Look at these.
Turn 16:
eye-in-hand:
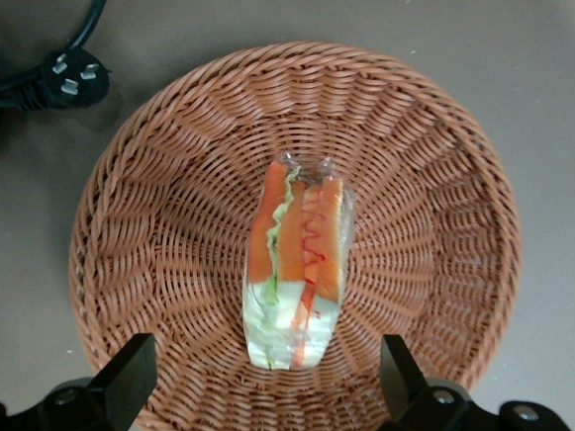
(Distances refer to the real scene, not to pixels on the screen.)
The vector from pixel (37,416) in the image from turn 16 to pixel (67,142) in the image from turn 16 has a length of 8.4 inches.
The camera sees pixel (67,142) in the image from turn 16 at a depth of 10.5 inches.
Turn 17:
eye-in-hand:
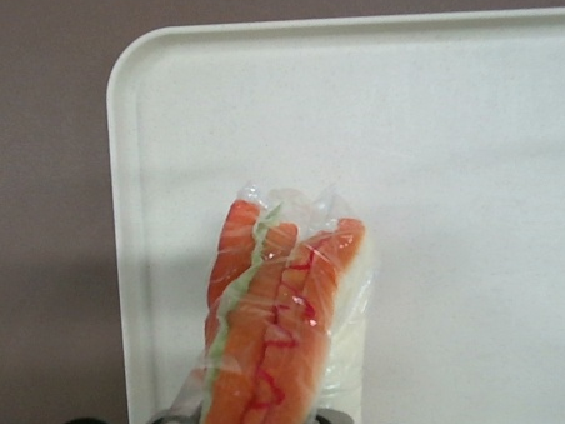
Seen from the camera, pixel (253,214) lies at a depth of 6.9 inches.
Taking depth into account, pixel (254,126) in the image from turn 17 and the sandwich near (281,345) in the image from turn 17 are 5.7 inches apart.
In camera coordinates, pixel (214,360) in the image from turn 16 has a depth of 11.4 inches.
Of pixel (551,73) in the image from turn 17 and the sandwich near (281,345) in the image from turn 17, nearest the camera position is the sandwich near (281,345) in the image from turn 17.
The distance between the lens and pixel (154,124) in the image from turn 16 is 8.7 inches.
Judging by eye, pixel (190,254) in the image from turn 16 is 10.9 inches from the camera.
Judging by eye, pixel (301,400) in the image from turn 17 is 4.3 inches from the camera.
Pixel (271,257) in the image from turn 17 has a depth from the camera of 6.1 inches.
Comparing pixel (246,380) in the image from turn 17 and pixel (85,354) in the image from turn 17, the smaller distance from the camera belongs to pixel (246,380) in the image from turn 17.
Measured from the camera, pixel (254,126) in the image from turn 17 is 9.6 inches away.
